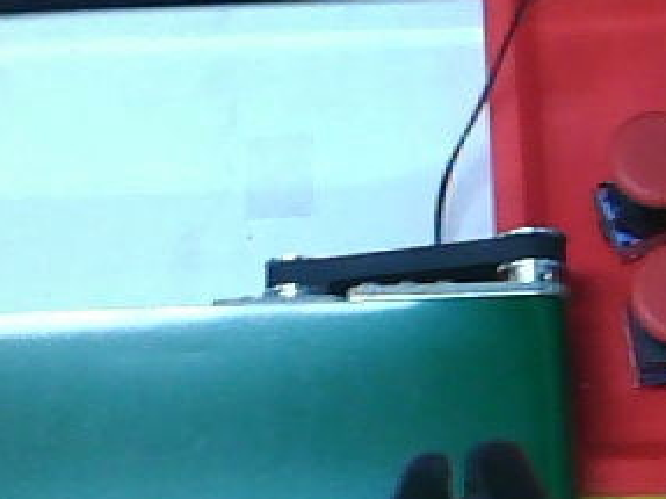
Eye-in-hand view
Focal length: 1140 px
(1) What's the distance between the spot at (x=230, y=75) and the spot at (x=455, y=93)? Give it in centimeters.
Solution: 10.4
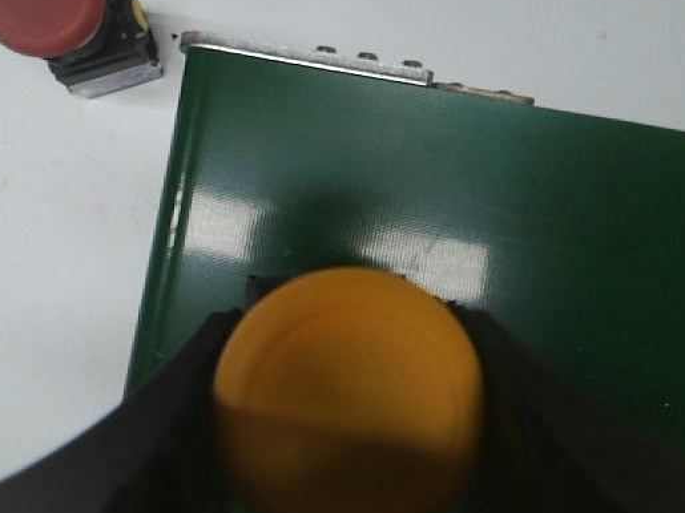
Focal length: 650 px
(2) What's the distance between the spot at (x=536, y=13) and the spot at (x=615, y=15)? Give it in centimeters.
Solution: 3.3
